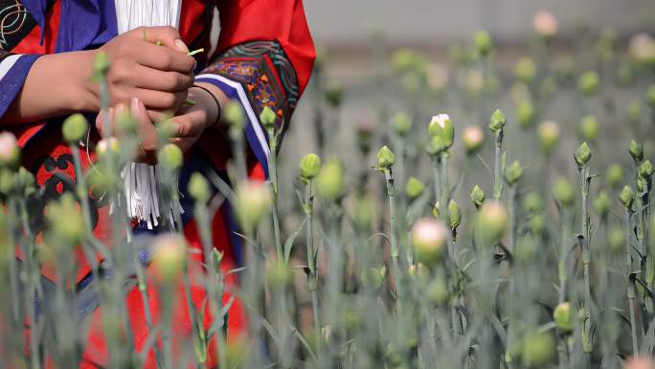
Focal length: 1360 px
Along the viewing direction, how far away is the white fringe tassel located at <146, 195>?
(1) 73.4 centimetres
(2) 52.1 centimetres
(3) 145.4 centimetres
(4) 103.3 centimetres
(3) 145.4 centimetres
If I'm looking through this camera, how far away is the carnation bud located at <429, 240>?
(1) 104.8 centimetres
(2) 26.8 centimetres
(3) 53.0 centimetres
(1) 104.8 centimetres
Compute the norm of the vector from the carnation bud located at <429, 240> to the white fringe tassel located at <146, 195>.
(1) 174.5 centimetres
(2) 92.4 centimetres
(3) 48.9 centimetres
(3) 48.9 centimetres
